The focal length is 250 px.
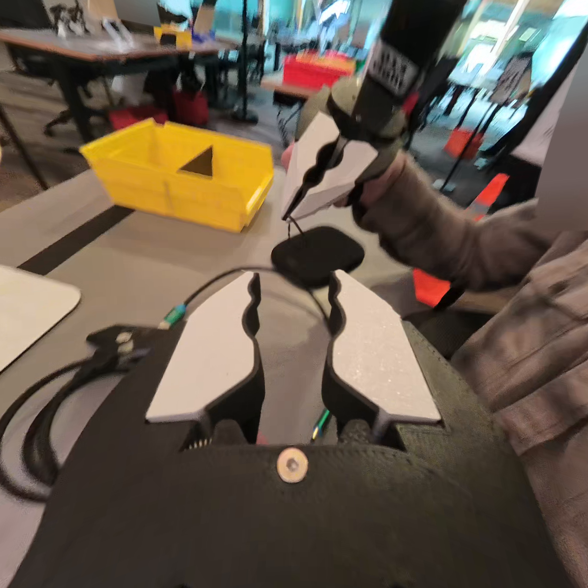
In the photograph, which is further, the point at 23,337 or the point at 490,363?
the point at 23,337

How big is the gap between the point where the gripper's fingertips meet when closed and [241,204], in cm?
34.4

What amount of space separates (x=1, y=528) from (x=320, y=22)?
4.063 meters

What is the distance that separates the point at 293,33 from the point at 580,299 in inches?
273.91

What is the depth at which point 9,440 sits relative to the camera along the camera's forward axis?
0.767ft

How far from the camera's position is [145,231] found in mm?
460

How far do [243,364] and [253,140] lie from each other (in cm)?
352.6

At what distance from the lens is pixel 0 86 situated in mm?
2988

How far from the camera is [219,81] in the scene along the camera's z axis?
364.6 centimetres

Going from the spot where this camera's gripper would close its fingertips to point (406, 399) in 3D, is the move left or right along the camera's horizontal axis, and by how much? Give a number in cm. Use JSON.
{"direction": "right", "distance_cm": 2.9}

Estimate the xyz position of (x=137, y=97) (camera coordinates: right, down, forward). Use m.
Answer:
(-1.753, -2.194, 2.755)

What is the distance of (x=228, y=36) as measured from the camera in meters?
3.661

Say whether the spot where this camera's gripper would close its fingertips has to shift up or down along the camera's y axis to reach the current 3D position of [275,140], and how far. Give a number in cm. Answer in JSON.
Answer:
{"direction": "up", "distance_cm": 194.0}

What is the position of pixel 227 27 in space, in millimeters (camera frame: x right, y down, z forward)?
(-1338, -5354, 4954)

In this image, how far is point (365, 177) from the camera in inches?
7.94

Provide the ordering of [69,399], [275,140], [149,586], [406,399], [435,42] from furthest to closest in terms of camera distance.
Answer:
1. [275,140]
2. [69,399]
3. [435,42]
4. [406,399]
5. [149,586]

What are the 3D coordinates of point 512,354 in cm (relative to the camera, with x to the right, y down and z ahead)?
(22.0, 6.1, 24.9)

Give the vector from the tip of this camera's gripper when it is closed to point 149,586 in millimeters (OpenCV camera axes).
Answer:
(-22, 53, -106)

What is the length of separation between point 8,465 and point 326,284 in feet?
1.350

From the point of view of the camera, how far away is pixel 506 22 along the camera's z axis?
170.14 inches

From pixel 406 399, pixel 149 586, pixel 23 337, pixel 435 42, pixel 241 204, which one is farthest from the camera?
pixel 241 204

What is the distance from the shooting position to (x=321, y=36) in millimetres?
2769

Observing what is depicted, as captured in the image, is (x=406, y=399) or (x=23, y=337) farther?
(x=23, y=337)

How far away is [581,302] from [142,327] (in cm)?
44.0

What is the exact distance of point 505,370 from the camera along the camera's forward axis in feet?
0.808

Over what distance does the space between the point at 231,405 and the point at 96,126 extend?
367.7 centimetres
